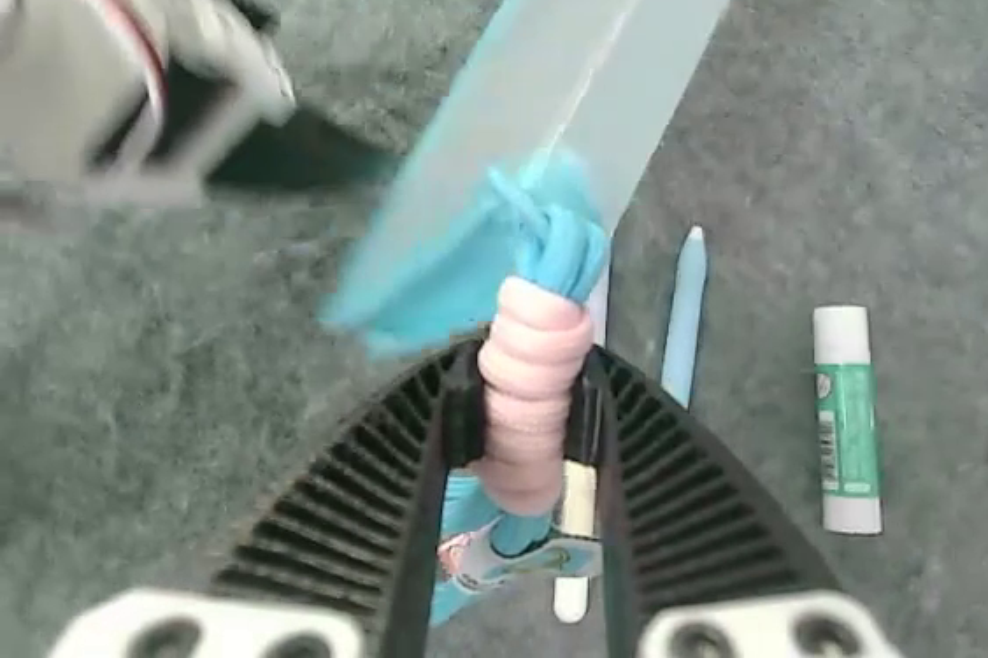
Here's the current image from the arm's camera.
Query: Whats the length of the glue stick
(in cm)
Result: 8.1
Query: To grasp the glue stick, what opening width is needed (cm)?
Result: 2.0
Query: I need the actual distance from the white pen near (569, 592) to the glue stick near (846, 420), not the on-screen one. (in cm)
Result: 11.5
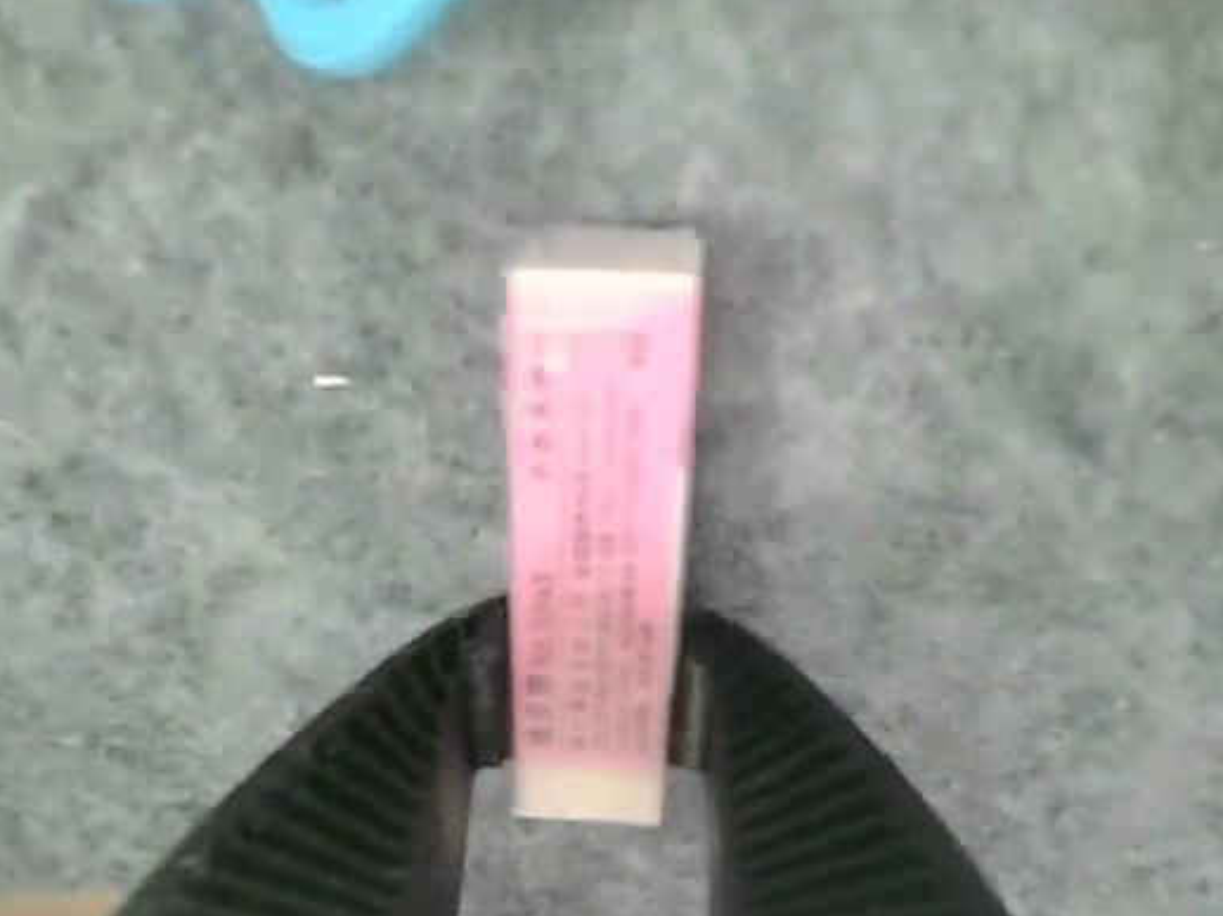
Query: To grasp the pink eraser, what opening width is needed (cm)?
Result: 1.7
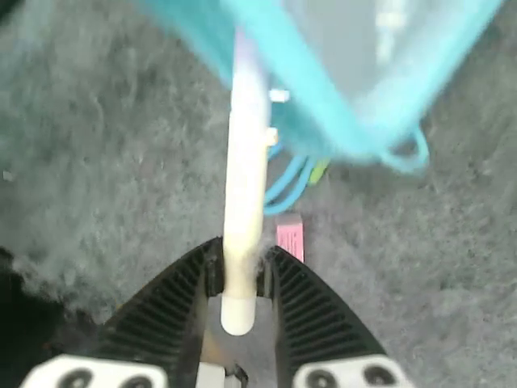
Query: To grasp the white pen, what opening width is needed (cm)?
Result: 1.2
